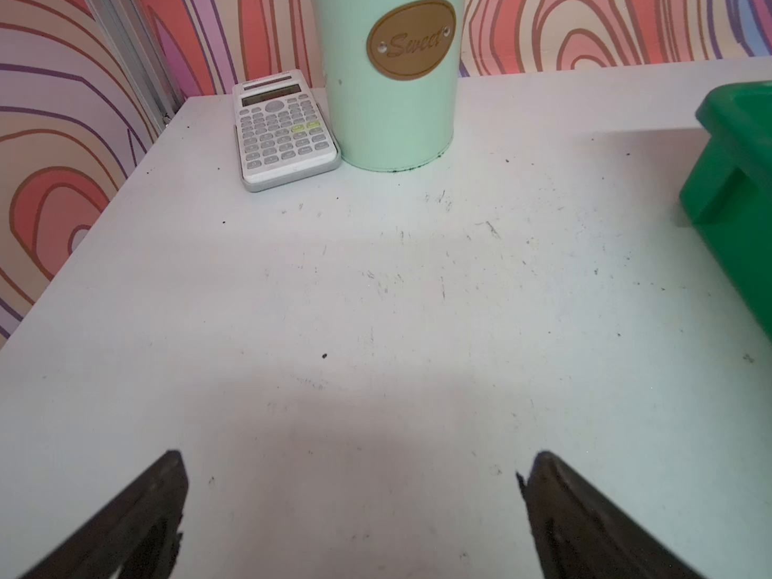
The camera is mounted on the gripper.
**Question:** What is the camera-frame offset (left/right, up/down, forward/back) of the calculator at [287, 148] relative to the pale green cup at [390, 114]?
[A] 0.080m to the left; 0.007m down; 0.045m forward
[B] 0.080m to the right; 0.007m down; 0.045m forward
**Answer:** A

**Question:** How do I get the calculator at [287, 148] to the location of the label at [411, 35]? Answer in camera directions: left/right, up/down, forward/back.
[A] 0.089m to the right; 0.037m up; 0.080m back
[B] 0.089m to the left; 0.037m down; 0.080m back
[C] 0.089m to the right; 0.037m down; 0.080m back
[D] 0.089m to the left; 0.037m up; 0.080m back
**Answer:** A

